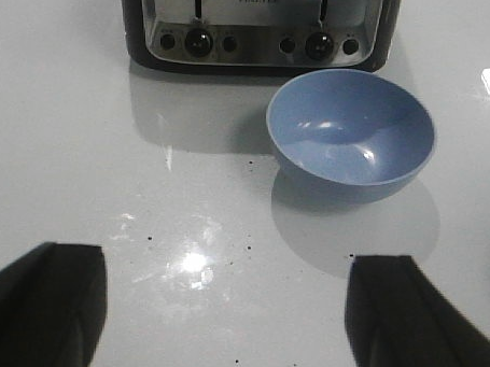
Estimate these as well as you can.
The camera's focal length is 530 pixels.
Edge to edge, how wide is the blue bowl?
=> Around 131 mm.
